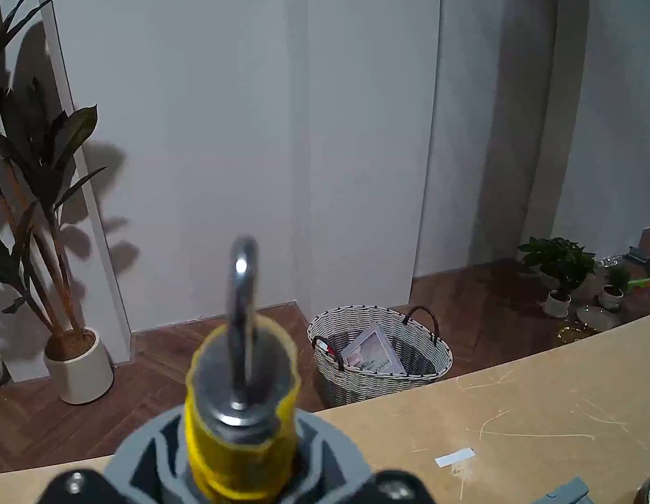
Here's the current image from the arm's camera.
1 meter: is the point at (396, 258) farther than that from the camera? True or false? true
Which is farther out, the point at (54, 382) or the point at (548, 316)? the point at (548, 316)
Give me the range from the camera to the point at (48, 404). approximately 1.32 meters
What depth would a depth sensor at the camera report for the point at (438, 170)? approximately 2.00 meters
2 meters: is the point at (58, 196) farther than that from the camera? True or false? false
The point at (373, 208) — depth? approximately 1.74 meters
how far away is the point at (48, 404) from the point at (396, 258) approximately 1.54 meters
